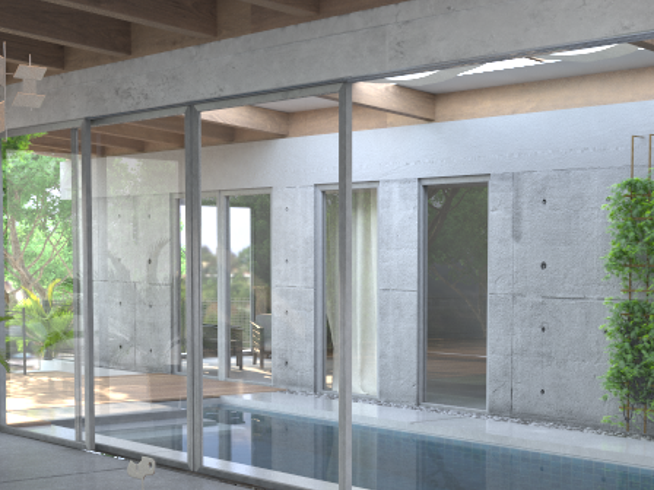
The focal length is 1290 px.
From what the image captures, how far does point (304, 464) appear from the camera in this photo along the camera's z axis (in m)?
8.73

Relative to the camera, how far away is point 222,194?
9535mm

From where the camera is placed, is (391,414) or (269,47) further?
(391,414)

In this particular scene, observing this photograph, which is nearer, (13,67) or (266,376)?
(266,376)

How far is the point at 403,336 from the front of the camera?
14237mm

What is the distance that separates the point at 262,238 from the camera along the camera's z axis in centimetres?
914

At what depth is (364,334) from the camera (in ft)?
48.9

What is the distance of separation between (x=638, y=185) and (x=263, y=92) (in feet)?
13.0

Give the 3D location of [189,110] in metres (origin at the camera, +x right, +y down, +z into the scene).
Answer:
(-1.00, -0.98, 9.88)

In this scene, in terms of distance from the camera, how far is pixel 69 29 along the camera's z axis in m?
9.93

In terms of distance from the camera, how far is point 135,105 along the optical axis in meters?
10.2

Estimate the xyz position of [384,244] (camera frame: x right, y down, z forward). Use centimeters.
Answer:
(65, -1, 1451)

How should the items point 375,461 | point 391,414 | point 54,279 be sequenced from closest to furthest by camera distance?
point 375,461 < point 54,279 < point 391,414

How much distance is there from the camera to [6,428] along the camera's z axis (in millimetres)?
12184

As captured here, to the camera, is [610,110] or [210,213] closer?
[210,213]

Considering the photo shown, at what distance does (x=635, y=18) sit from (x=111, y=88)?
522cm

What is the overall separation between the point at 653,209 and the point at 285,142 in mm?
3857

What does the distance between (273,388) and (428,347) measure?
5210mm

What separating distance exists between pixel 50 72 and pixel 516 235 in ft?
15.3

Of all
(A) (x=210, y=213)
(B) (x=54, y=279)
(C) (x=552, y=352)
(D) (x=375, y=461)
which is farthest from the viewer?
(C) (x=552, y=352)

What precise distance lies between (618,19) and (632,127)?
545cm

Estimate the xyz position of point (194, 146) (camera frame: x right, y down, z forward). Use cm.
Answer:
(-96, -71, 981)

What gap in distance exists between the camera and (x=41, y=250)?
11612mm
